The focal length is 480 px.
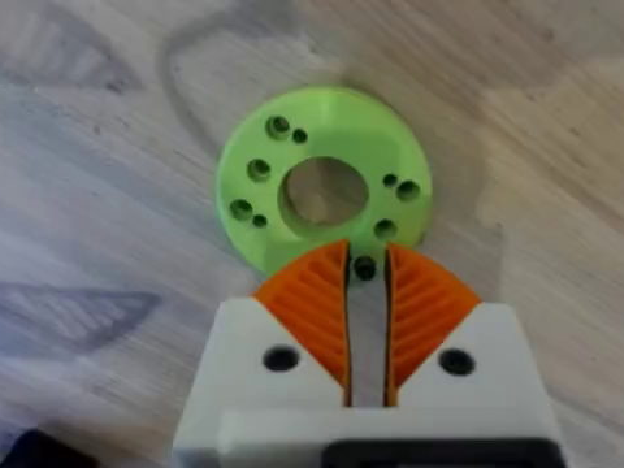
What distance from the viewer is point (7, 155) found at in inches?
8.63

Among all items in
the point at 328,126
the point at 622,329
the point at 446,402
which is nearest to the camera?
the point at 446,402

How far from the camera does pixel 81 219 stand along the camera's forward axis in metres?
0.230

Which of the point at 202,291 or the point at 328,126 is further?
the point at 202,291

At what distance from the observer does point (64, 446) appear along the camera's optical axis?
0.288 m

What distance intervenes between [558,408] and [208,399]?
224mm

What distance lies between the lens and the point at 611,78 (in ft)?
0.622

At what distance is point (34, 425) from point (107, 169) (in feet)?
0.543

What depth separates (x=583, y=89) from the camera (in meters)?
0.192

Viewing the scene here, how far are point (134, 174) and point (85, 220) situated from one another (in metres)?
0.034

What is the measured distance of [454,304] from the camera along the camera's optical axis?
160 millimetres

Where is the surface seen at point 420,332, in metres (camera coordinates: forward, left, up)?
(0.147, -0.034, -0.031)

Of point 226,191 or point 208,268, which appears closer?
point 226,191

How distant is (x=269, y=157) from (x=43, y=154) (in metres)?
0.103

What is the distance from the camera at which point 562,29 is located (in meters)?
0.184

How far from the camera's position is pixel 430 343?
14.1 centimetres

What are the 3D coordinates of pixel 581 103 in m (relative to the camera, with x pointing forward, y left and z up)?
(0.195, -0.116, 0.056)

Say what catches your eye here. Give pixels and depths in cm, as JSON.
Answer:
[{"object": "lime-green round disc", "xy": [324, 195], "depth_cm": 21.3}]
